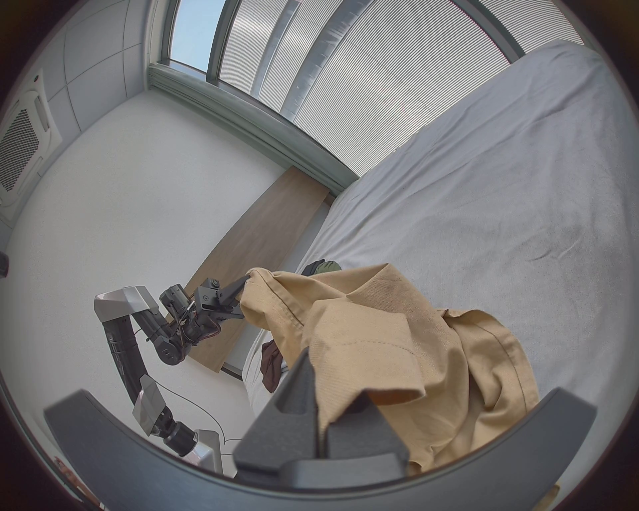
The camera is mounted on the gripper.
(1) does the spot at (370, 160) exceed 190 centimeters in distance from the camera
Solution: no
(2) the spot at (398, 145) vs the spot at (302, 143), which is further away
Solution: the spot at (302, 143)
(3) Let me know the depth of the spot at (240, 385). Report lengths in centimeters. No need to be exact.
Solution: 77 centimeters
(4) Depth estimate for the spot at (259, 181), please. Report lengths in centimeters. No need to be exact.
Solution: 125 centimeters
(5) please estimate depth for the spot at (236, 150)
Report lengths in centimeters. No need to be exact.
Solution: 123 centimeters
(6) Compute the depth of the spot at (288, 102) in camera coordinates. Report lengths in centimeters. No need to be exact.
Solution: 102 centimeters
